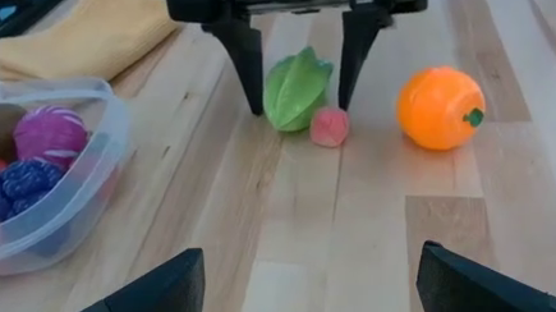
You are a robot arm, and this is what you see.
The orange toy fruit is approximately 55 mm in width.
